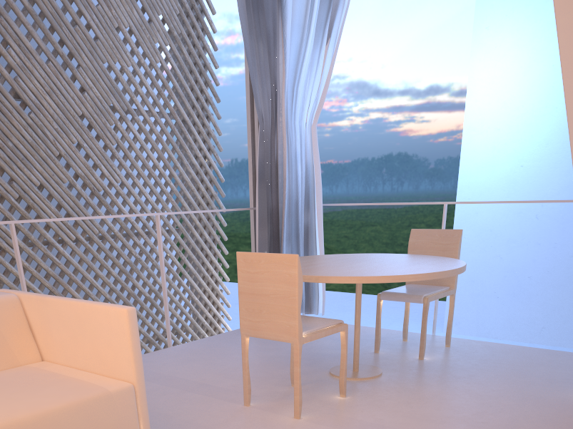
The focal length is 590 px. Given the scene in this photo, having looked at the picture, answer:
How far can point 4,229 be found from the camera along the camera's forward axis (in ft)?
11.6

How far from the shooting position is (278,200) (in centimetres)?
269

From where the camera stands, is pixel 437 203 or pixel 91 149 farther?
pixel 91 149

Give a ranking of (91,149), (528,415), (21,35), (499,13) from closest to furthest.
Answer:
(528,415)
(21,35)
(91,149)
(499,13)

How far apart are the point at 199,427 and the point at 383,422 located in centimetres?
47

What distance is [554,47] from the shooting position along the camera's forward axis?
8122 mm

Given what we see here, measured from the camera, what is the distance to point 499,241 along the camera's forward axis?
8.38 metres

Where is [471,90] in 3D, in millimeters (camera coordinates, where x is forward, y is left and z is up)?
(8699, -2311, 1399)

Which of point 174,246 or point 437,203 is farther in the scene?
point 174,246

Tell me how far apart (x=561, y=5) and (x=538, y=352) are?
1487 millimetres

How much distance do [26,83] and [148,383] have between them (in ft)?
8.23

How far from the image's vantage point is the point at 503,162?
841 centimetres

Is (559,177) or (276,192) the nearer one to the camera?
(276,192)

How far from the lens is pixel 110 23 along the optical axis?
4358 mm

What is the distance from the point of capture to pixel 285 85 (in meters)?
2.69

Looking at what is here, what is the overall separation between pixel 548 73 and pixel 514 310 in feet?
8.90

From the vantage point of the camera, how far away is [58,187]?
3879 millimetres

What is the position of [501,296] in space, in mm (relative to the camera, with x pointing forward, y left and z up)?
(8329, -2925, -1061)

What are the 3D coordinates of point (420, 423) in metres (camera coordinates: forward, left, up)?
(1.41, -0.34, -0.49)

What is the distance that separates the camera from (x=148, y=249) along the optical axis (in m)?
5.92

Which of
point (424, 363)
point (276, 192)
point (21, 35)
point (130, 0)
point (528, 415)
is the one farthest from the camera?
point (130, 0)

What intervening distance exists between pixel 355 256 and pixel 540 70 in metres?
6.91

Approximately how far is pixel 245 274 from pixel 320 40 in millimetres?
1257
